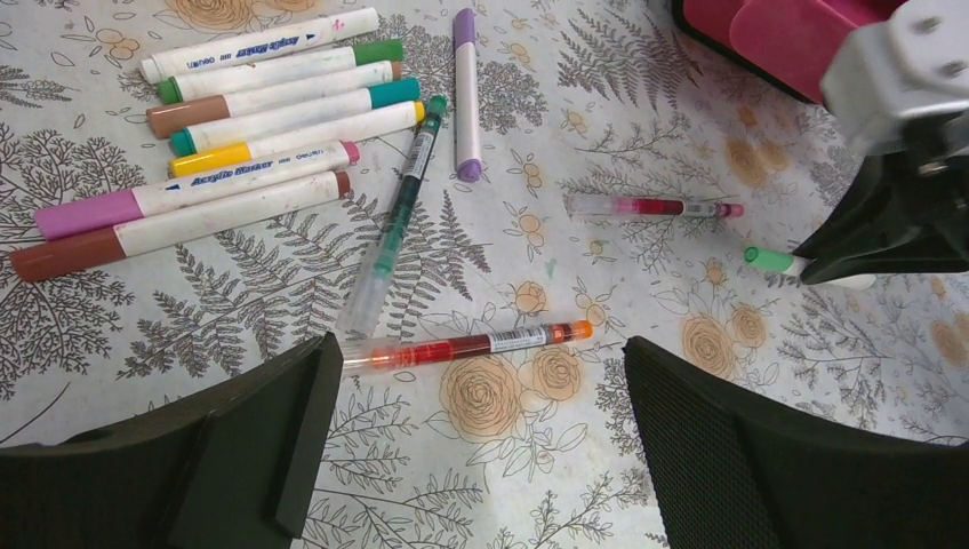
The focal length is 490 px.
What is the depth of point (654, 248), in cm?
30.0
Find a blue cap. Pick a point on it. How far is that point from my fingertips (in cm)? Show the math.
Where the fingertips would meet: at (479, 341), depth ≈ 14.9 cm
Blue cap: at (394, 92), depth ≈ 25.5 cm
Ahead = object depth − fingertip depth = 25.5 − 14.9 = 10.6 cm
Right of the fingertips ≈ -4.6 cm
Down from the fingertips ≈ -11.6 cm
Distance = √(ahead² + right² + down²) = √(10.6² + (-4.6)² + (-11.6)²) = 16.4 cm
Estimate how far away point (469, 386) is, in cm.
22.0
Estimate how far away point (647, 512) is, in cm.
23.0
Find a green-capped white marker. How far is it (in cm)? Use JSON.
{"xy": [768, 260], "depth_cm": 29.4}
